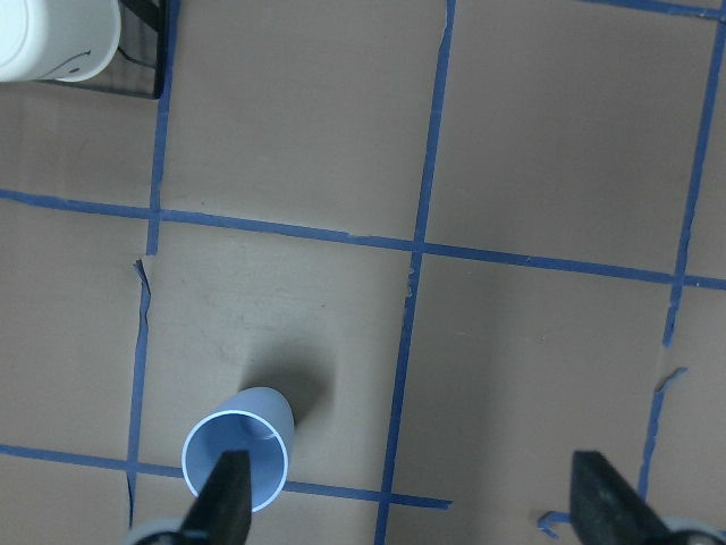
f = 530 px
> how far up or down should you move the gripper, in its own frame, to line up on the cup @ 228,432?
Down: 11.4 cm.
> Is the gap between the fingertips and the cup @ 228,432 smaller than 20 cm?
Nope.
